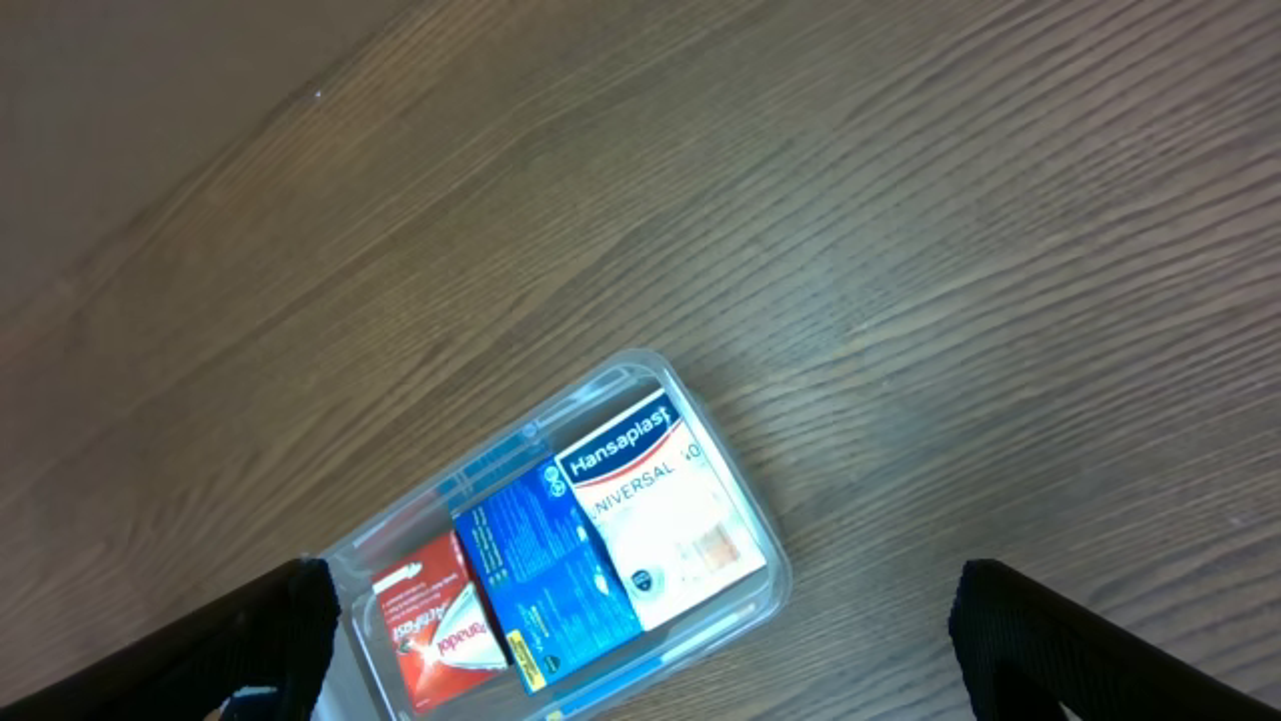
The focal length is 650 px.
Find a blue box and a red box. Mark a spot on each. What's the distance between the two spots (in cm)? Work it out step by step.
Blue box: at (531, 541), depth ≈ 37.5 cm
Red box: at (447, 649), depth ≈ 38.8 cm
Difference across the image ≈ 8.7 cm
Depth difference = 38.8 - 37.5 = 1.3 cm
Distance = √(difference across the image² + depth difference²) = √(8.7² + 1.3²) = 8.8 cm
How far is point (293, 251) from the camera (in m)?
0.507
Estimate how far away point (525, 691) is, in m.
0.376
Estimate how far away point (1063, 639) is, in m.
0.070
